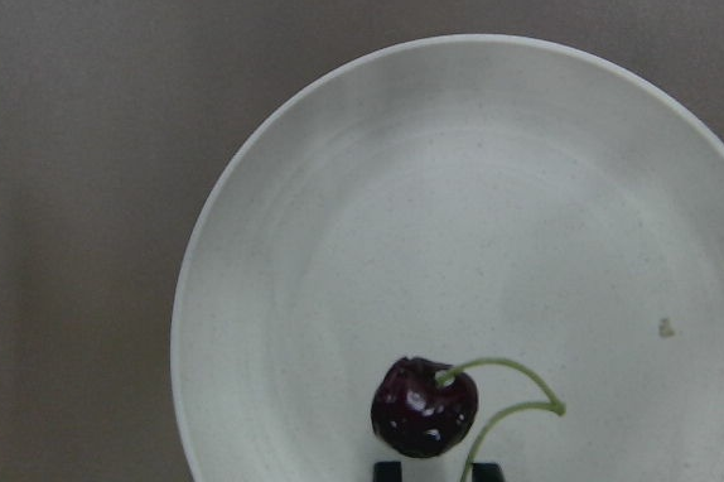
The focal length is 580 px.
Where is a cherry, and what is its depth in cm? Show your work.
Position in the image: (423, 415)
Opposite edges: (399, 452), (447, 364)
Apparent size = √((447 - 399)² + (452 - 364)²) = 100 px
Actual size ≈ 2.7 cm
Distance = focal length · actual size / apparent size = 580 · 2.7 / 100 = 15.7 cm
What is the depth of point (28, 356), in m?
0.25
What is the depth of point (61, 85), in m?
0.27
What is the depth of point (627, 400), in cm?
19.1
